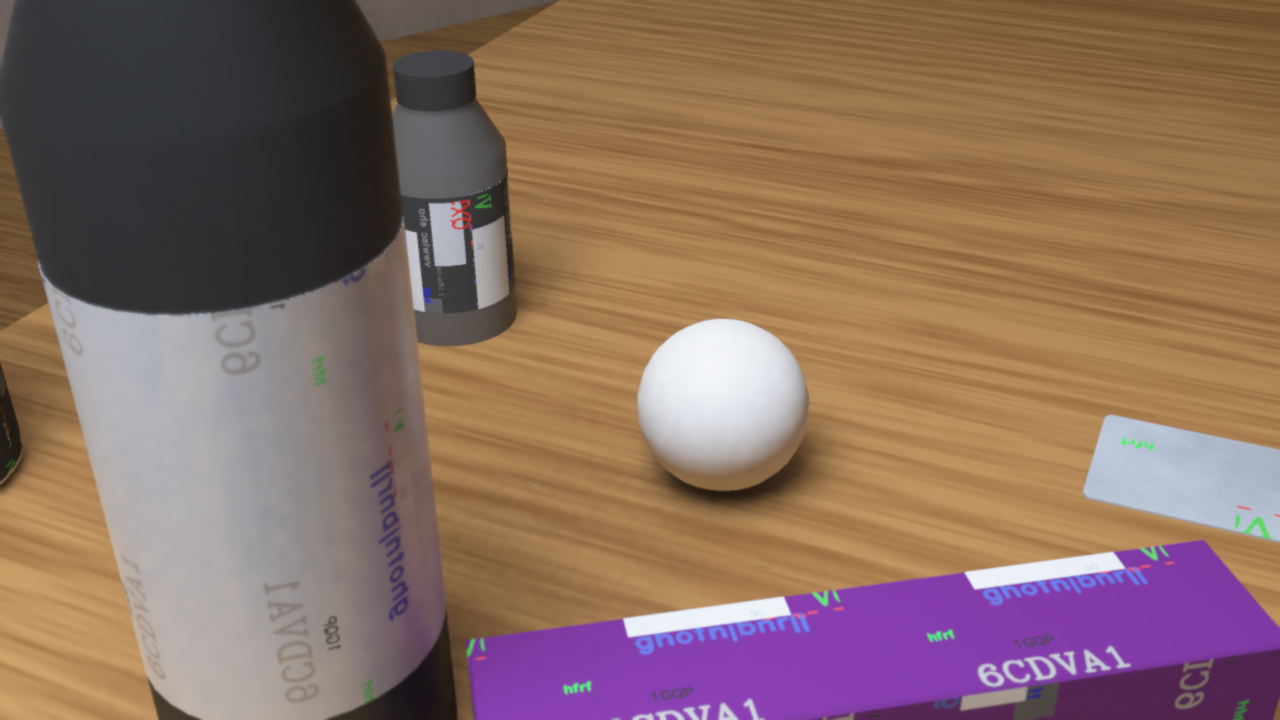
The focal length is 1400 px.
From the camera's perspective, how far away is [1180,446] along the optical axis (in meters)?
0.488

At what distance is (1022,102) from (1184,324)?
25.1 cm

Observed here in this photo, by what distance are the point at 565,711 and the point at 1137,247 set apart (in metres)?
0.398

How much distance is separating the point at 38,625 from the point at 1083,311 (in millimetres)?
406

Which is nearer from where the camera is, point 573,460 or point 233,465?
point 233,465

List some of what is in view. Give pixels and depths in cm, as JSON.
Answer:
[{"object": "bottle", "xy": [453, 201], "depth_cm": 52.4}]

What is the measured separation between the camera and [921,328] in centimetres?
56.3

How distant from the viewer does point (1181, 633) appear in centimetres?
35.4

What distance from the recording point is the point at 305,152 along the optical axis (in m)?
0.264

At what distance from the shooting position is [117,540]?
313 millimetres

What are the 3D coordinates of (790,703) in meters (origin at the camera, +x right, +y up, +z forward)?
(0.036, -0.082, 0.335)

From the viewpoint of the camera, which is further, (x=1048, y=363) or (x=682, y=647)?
(x=1048, y=363)

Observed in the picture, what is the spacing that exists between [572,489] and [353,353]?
0.627 ft

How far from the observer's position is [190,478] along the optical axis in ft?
0.949

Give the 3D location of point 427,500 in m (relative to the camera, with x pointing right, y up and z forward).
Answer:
(-0.051, -0.034, 0.334)

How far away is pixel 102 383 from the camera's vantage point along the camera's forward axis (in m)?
0.284

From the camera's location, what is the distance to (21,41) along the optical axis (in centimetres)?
25.8

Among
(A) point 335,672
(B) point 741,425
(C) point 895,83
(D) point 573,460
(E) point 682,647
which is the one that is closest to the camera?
(A) point 335,672
